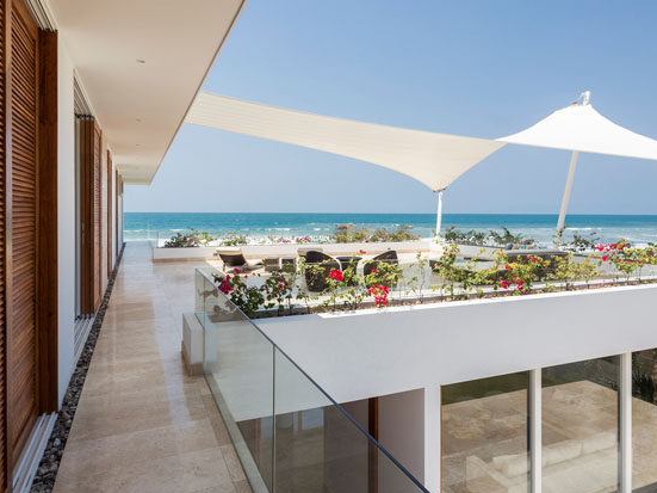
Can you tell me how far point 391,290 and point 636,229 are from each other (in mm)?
47840

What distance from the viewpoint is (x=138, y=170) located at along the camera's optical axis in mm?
16262

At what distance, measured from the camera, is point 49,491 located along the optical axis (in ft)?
9.48

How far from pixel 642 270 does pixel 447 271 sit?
3.47 meters

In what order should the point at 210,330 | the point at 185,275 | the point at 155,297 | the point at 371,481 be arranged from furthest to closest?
1. the point at 185,275
2. the point at 155,297
3. the point at 210,330
4. the point at 371,481

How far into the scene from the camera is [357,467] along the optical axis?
1962 mm

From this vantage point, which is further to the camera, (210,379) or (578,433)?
(578,433)

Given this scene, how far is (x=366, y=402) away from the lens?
5907mm

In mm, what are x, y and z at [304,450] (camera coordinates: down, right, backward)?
(981, -109, -2323)

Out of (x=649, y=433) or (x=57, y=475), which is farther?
(x=649, y=433)

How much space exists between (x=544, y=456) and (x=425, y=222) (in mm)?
48495

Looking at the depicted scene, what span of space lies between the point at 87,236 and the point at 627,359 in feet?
26.5

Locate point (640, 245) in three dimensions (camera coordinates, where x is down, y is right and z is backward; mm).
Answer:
(-21, 5021, -7229)

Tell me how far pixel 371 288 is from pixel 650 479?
5989mm

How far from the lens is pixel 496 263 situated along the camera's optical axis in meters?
6.19

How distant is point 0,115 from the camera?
259 cm

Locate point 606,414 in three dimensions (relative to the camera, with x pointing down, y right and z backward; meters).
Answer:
(2.56, 4.25, -7.04)

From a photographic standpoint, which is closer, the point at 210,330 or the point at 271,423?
the point at 271,423

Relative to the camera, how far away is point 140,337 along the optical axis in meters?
6.24

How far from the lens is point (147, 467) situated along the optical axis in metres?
3.14

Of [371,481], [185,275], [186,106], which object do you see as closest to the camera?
[371,481]

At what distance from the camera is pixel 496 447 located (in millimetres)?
6342

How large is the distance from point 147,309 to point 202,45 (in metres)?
5.09
